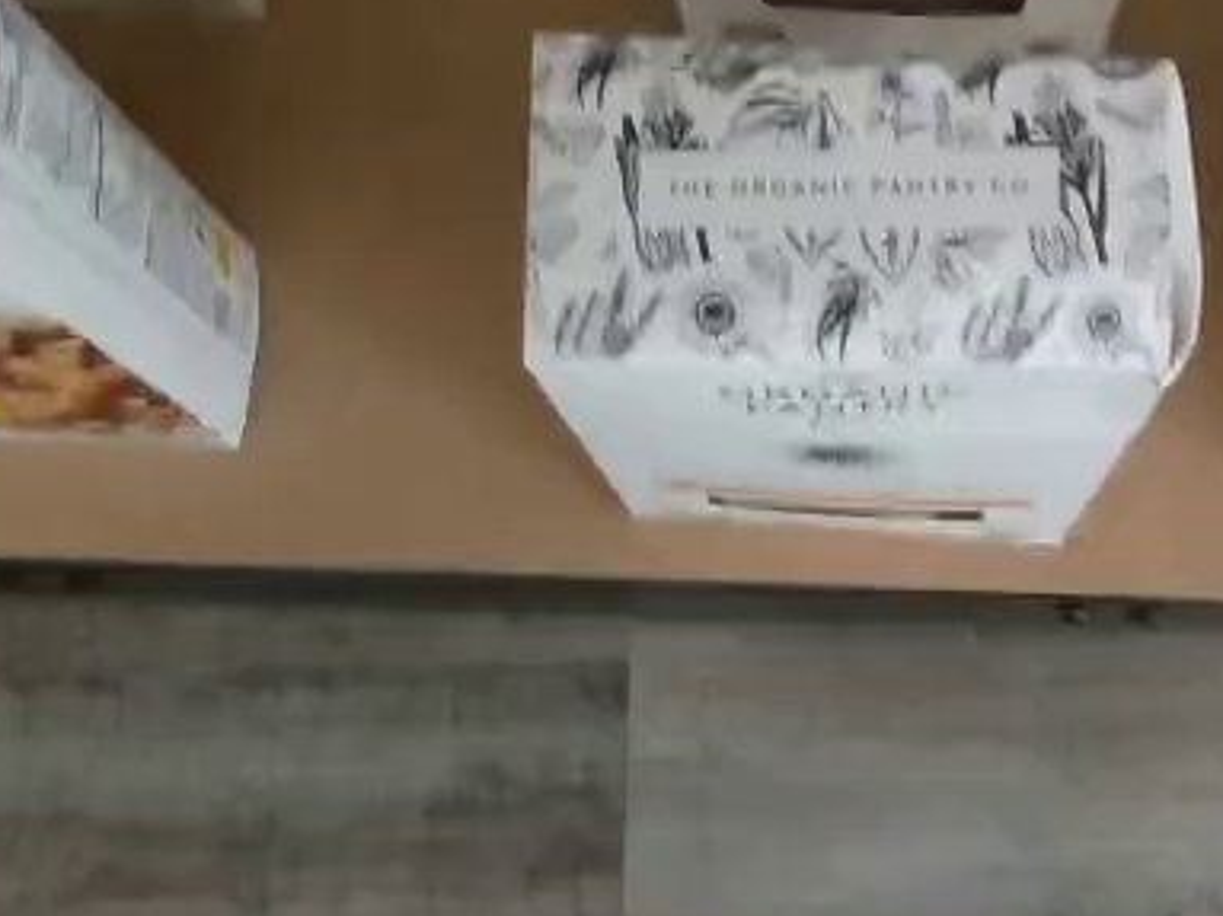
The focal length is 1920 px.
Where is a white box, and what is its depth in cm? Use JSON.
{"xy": [841, 295], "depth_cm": 35.0}
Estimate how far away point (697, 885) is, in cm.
58.4
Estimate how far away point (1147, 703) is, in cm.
59.1
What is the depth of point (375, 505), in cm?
53.3
